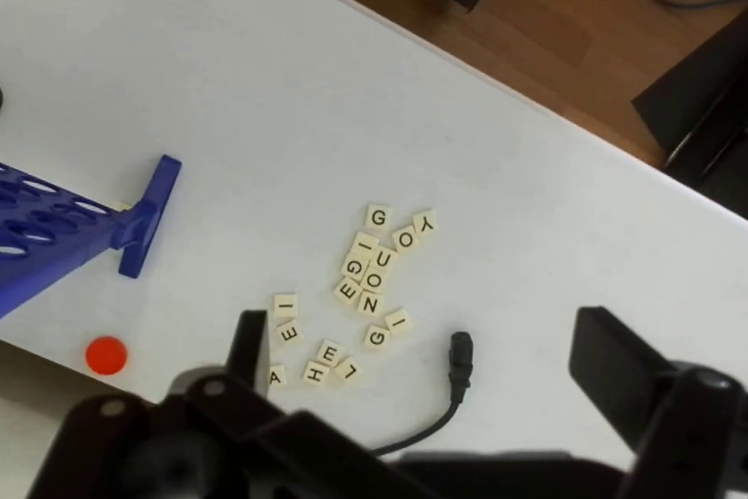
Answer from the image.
> In the camera image, which way should you not move to go from the black plug toward the red disc, left or right?
Right
> Which direction, right or left, is a sideways-moving arm going if it passes over the red disc before the black plug?
Right
> Would swinging the camera right bring the blue rack at <42, 258> closer to the middle of the image?
No
